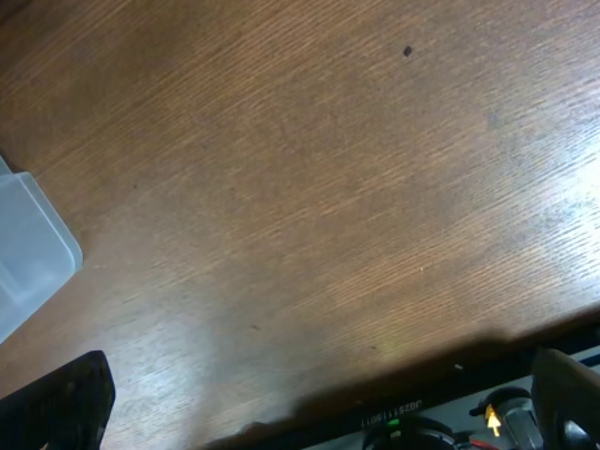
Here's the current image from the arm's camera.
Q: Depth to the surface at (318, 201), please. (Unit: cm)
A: 25.0
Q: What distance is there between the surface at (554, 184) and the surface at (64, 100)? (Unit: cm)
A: 28.6
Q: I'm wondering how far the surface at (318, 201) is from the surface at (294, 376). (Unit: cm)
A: 13.5
